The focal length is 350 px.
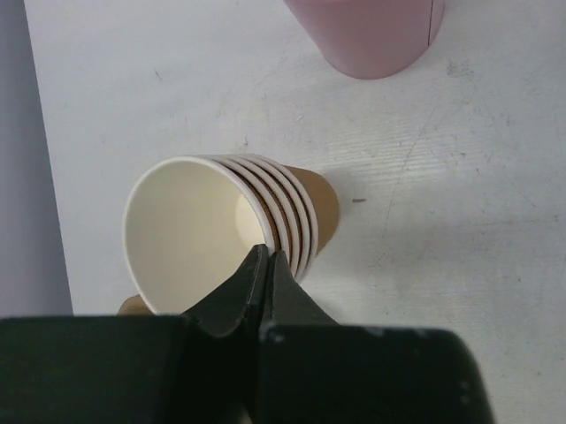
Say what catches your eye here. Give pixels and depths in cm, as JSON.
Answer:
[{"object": "pink cup", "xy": [371, 35], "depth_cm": 21.3}]

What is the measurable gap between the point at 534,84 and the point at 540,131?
35 mm

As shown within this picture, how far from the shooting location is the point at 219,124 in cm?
35.6

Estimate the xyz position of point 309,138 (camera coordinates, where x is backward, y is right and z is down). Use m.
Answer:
(-0.322, 0.027, -0.072)

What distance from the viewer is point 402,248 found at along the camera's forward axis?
0.980 ft

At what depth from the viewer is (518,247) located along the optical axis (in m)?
0.266

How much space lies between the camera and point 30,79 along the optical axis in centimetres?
47.2

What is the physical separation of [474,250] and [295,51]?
0.764 ft

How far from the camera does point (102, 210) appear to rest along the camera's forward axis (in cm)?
42.6

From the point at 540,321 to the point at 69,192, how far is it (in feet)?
1.702

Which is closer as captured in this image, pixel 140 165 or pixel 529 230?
pixel 529 230

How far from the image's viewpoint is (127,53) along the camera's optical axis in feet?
1.288

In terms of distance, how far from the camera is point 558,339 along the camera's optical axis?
0.261 m

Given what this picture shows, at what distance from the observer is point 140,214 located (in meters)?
0.176

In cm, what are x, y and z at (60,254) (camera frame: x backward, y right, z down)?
(-49.3, -31.6, 5.6)

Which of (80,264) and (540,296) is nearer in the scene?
(540,296)

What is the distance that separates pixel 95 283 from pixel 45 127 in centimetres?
21.6
